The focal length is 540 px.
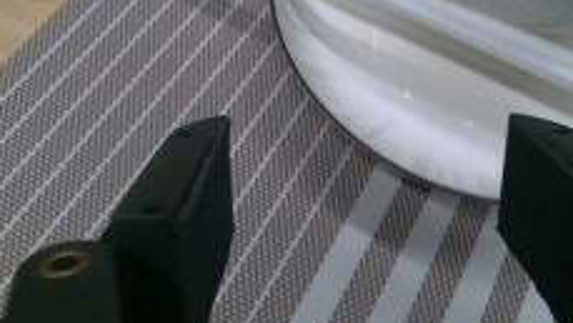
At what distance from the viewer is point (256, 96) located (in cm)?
22.1

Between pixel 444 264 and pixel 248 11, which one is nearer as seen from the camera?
pixel 444 264

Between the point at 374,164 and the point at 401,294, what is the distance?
0.162ft

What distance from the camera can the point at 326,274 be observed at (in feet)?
0.635

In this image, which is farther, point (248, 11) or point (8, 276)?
point (248, 11)

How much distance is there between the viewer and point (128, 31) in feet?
0.763

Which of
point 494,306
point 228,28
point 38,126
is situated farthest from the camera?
point 228,28

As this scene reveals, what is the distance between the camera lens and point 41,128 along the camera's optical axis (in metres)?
0.213

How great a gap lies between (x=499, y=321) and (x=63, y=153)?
0.169 metres

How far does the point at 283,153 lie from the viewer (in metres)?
0.211

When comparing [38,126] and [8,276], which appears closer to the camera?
[8,276]

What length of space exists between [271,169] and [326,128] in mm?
28

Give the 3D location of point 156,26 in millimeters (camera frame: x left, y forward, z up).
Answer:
(56, 234, 58)

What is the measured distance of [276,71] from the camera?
0.743 ft

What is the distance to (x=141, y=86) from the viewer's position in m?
0.222

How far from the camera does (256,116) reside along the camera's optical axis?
0.714 ft

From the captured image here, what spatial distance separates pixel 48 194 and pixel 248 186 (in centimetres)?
7.2

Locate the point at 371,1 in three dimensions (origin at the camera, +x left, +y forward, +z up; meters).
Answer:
(-0.037, 0.231, 0.070)

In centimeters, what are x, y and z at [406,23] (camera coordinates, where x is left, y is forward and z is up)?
(-5.2, 22.7, 5.9)

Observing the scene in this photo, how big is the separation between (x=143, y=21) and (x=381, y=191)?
125 millimetres

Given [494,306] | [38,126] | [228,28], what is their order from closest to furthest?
[494,306], [38,126], [228,28]

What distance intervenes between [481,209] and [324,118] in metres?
0.070

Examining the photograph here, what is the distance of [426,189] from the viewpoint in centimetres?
20.6
